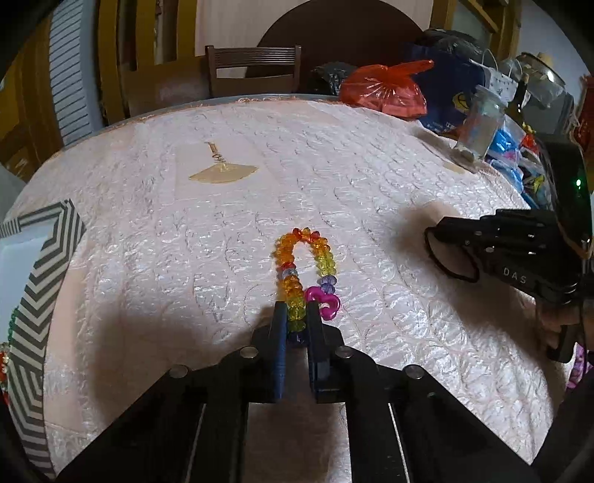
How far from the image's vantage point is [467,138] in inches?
12.47

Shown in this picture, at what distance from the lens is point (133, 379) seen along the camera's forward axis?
0.289 ft

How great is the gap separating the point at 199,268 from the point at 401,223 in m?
0.17

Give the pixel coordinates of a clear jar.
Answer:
[479,122]

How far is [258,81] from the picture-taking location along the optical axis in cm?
71.0

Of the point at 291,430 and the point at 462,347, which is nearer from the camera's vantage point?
the point at 291,430

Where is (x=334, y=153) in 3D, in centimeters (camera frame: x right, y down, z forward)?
(4.8, -12.5, 27.5)

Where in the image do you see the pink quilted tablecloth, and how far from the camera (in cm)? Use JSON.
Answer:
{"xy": [371, 178], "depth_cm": 24.3}

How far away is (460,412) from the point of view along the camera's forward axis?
4.2 centimetres

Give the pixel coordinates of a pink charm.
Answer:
(324, 301)

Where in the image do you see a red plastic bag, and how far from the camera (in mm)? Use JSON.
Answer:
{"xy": [386, 89], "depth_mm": 428}

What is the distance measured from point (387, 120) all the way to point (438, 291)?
430 millimetres

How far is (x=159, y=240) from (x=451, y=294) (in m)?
0.23

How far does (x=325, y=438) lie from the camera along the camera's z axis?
0.08 metres

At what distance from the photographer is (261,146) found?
0.27 metres

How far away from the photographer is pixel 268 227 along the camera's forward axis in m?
0.17

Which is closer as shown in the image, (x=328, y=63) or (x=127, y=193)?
(x=127, y=193)

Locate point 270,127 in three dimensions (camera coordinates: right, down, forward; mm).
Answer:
(-42, -187, 315)

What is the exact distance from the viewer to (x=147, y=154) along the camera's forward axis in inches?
9.72

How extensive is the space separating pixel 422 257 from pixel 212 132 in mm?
323

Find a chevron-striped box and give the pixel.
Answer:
(44, 268)
